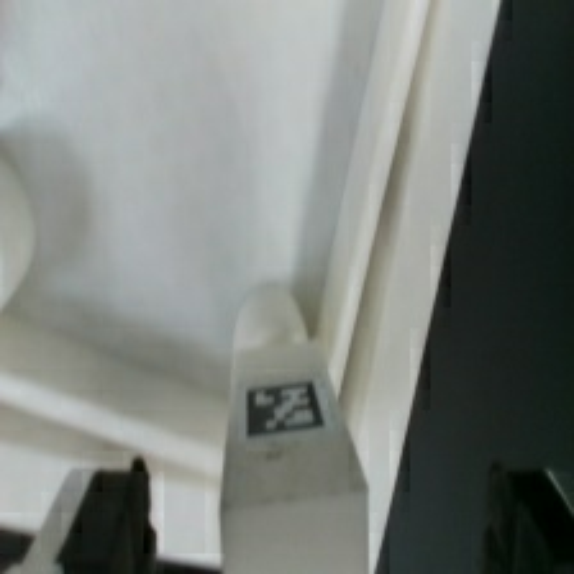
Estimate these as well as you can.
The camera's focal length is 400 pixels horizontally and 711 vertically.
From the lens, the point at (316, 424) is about 11cm away.
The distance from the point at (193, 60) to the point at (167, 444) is 9cm.
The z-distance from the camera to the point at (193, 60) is 16cm.
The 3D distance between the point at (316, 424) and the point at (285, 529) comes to 2cm.
